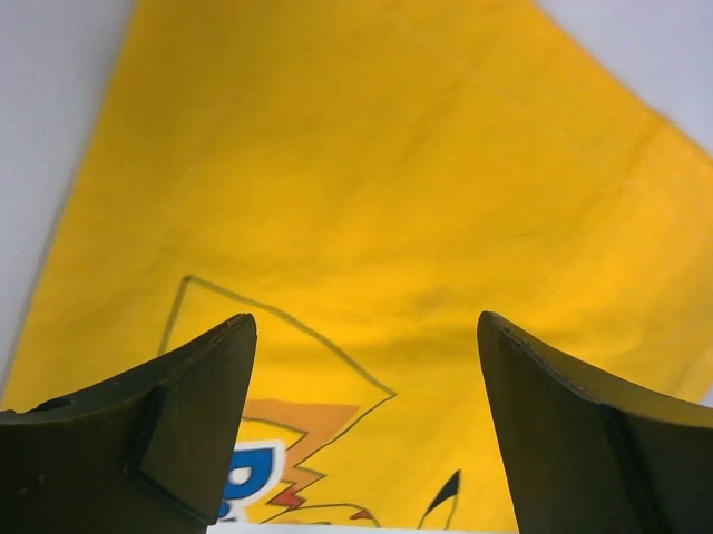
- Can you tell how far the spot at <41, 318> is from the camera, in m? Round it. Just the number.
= 0.21
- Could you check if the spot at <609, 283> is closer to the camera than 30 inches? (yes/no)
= yes
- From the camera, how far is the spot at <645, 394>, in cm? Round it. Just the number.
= 8
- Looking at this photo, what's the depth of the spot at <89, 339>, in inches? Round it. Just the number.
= 9
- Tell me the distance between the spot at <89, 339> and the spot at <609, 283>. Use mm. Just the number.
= 338
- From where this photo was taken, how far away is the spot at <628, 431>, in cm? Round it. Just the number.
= 6
